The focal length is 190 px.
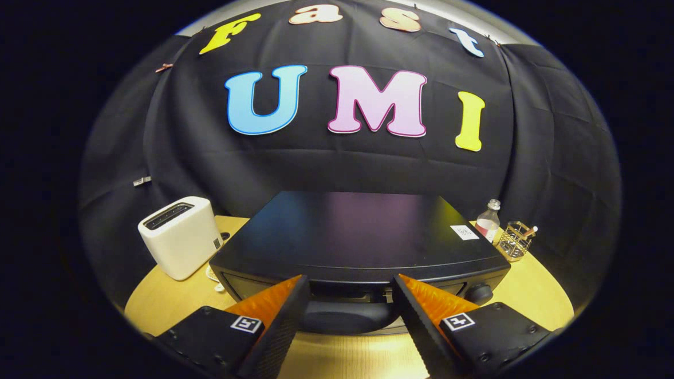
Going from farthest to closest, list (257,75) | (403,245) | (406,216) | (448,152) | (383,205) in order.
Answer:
(448,152)
(257,75)
(383,205)
(406,216)
(403,245)

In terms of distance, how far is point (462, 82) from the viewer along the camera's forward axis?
55.2cm

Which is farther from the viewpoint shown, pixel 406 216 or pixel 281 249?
pixel 406 216

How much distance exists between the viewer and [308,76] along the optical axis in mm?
559

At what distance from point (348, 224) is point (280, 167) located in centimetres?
50.6

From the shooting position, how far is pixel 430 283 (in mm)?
125

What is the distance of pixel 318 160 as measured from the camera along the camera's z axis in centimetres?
65.6

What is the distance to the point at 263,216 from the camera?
0.790 feet

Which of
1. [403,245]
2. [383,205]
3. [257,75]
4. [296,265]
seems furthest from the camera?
[257,75]

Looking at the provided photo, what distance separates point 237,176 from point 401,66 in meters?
0.80

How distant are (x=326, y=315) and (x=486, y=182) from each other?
94.8cm

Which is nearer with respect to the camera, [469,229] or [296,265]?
[296,265]

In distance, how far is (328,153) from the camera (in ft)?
2.13

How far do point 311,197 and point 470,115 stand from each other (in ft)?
2.58

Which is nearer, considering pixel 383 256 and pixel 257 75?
pixel 383 256

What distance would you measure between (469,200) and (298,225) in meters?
0.84

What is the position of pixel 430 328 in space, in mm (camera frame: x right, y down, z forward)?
(43, 74, 55)

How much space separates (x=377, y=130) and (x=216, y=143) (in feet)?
2.03

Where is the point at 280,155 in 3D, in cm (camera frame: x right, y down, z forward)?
(-20.4, -14.2, 64.4)

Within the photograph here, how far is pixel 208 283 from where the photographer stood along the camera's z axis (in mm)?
296

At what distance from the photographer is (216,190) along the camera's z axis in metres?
0.66

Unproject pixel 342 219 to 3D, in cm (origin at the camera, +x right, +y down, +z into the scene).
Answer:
(0.6, 4.4, 23.5)

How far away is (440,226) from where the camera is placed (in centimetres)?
21.1
